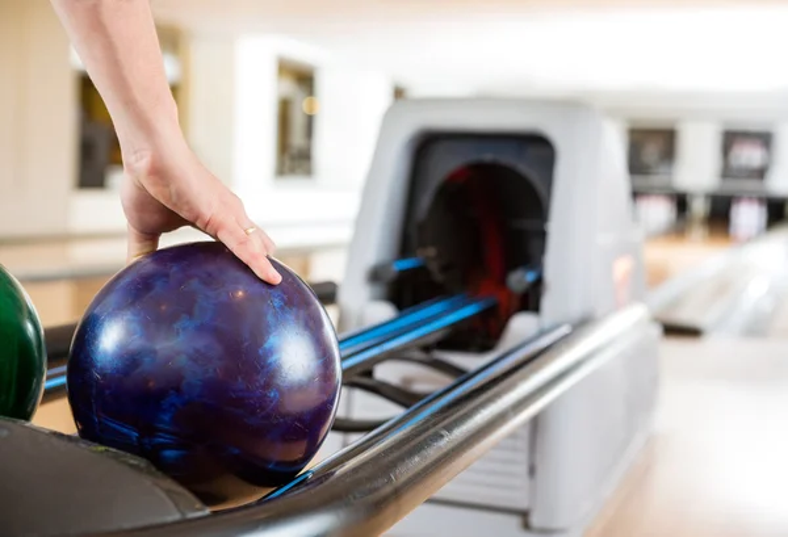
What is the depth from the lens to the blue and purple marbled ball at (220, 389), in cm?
98.3
